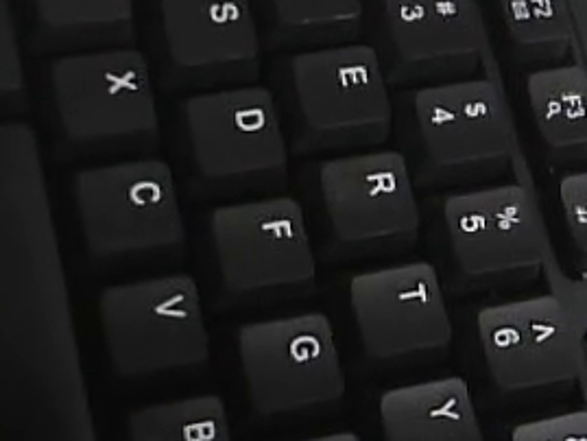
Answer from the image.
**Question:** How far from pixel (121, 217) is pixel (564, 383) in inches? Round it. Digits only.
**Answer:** 3

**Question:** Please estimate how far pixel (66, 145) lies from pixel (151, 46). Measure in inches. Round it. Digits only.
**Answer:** 1

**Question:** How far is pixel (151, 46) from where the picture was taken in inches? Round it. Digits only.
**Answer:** 7

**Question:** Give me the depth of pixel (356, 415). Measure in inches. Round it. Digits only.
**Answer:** 6

